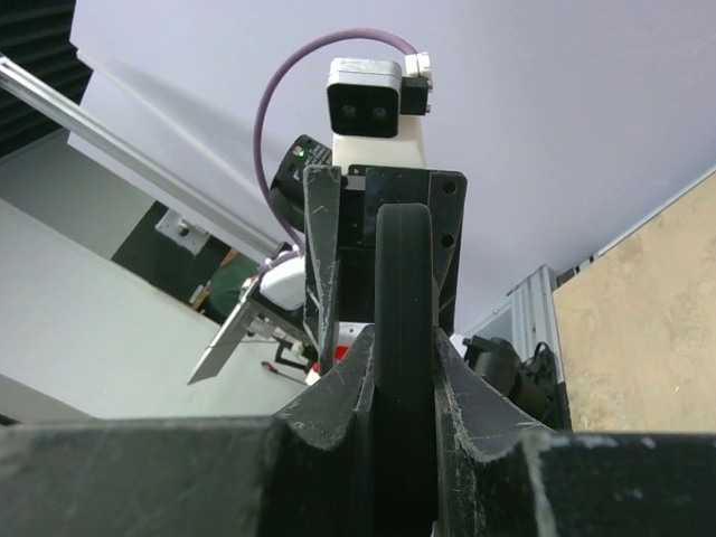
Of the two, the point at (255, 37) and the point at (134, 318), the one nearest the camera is the point at (255, 37).
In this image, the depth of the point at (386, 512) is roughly 3 inches.
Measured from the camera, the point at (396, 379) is 4 inches away.
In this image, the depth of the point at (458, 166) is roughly 31 inches.
